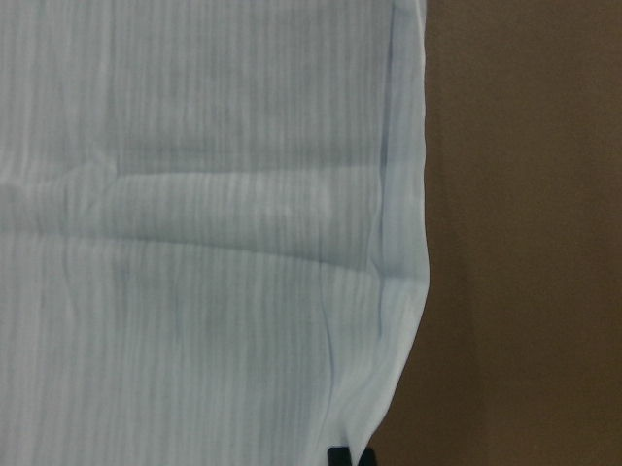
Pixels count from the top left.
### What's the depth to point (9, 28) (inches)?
In this image, the depth of point (9, 28) is roughly 7.6 in.

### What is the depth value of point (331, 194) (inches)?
From the lens, point (331, 194) is about 7.1 in away.

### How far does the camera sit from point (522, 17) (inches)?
From where the picture was taken, point (522, 17) is about 7.2 in away.

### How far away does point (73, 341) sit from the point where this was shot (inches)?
The distance between the lens and point (73, 341) is 7.1 in.

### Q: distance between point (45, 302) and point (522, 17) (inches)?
Between point (45, 302) and point (522, 17), the distance is 9.0 in.

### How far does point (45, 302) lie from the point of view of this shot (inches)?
The distance between the lens and point (45, 302) is 7.2 in.

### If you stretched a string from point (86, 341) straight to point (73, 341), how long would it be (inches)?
In the real scene, point (86, 341) and point (73, 341) are separated by 0.2 in, point to point.

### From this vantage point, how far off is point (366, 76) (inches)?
From the lens, point (366, 76) is about 7.2 in away.

